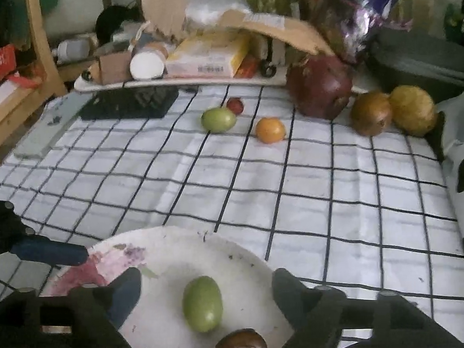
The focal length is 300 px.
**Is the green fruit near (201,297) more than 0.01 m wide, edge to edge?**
Yes.

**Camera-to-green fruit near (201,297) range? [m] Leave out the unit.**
0.182

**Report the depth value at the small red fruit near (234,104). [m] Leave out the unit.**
0.341

